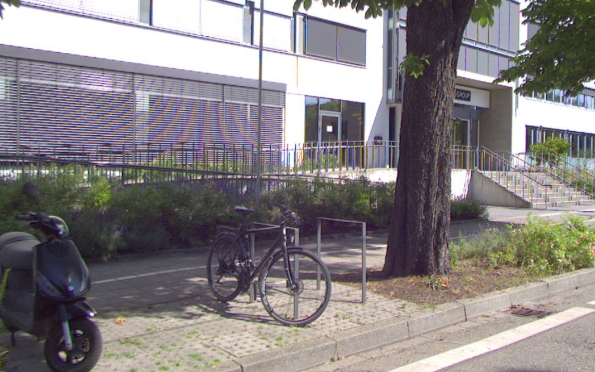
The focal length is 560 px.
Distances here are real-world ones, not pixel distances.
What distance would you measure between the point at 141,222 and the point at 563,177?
59.6ft

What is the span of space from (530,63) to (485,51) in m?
16.7

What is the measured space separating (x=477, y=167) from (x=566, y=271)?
20.1 m

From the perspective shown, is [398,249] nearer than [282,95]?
Yes

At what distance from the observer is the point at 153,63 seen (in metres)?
17.6

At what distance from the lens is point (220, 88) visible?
19.4m

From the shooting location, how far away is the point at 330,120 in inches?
1108

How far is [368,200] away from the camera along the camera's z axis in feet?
43.8

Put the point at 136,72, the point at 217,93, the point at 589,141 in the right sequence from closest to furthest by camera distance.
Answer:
the point at 136,72 < the point at 217,93 < the point at 589,141

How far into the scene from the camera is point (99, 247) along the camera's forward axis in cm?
853

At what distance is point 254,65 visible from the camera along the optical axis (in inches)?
800

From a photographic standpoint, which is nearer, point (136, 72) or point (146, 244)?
point (146, 244)

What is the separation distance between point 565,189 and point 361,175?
13.2 meters

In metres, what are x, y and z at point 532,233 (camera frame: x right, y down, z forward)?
(3.71, 0.72, 9.04)

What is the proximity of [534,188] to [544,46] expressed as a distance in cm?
912

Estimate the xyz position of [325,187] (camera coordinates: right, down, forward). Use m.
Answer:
(0.60, 0.04, 12.52)

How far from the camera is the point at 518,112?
32204mm

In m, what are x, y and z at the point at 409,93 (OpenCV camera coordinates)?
(1.43, -1.13, 7.19)

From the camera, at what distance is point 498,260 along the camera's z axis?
859cm

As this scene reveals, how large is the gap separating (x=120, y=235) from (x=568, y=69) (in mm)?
10193

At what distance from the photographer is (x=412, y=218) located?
712 centimetres

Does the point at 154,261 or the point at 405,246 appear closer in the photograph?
the point at 405,246

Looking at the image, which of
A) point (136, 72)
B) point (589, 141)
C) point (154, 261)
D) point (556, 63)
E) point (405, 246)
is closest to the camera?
point (405, 246)
